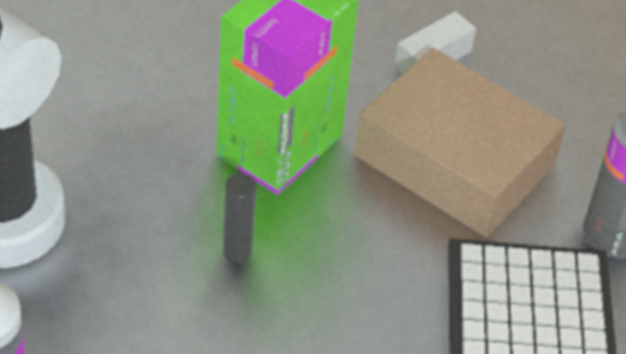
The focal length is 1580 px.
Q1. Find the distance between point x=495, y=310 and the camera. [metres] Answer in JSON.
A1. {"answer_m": 1.25}

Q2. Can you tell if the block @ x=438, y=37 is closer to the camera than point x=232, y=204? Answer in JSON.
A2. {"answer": false}

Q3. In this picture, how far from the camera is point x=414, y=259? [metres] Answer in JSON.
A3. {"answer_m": 1.30}

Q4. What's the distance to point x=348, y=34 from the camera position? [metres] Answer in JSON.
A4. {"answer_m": 1.28}

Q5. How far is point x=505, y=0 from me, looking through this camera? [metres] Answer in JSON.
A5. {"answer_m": 1.51}

